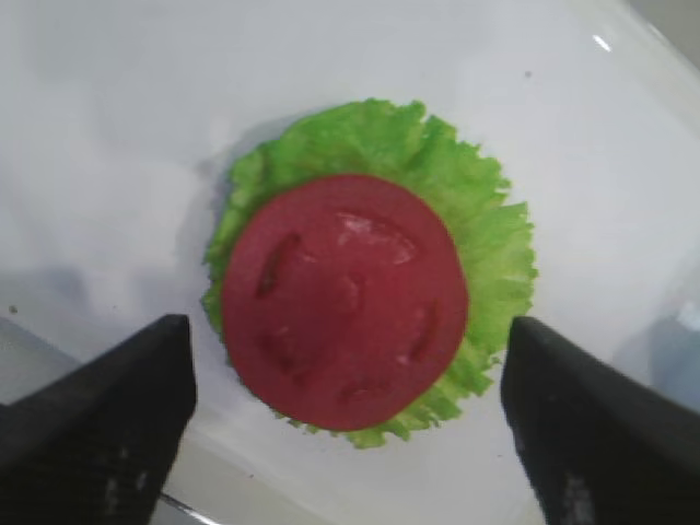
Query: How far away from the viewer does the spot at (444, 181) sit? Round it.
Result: Relative to the camera, the spot at (444, 181) sits at a depth of 0.18 m.
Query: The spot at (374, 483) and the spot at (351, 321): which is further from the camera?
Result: Looking at the spot at (374, 483) and the spot at (351, 321), the one further back is the spot at (374, 483).
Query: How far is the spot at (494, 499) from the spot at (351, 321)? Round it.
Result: The 3D distance between the spot at (494, 499) and the spot at (351, 321) comes to 0.11 m.
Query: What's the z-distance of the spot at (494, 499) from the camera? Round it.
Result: The spot at (494, 499) lies at roughly 0.22 m from the camera.
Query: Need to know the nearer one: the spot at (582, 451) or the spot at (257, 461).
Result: The spot at (582, 451) and the spot at (257, 461) differ in depth, and the closer of them is the spot at (582, 451).
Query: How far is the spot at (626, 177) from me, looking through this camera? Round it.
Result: The range from the camera to the spot at (626, 177) is 0.22 m.
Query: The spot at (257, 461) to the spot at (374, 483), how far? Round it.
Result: The actual distance between the spot at (257, 461) and the spot at (374, 483) is close to 0.05 m.
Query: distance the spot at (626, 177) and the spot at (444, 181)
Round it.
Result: A straight line from the spot at (626, 177) to the spot at (444, 181) would be 0.09 m long.
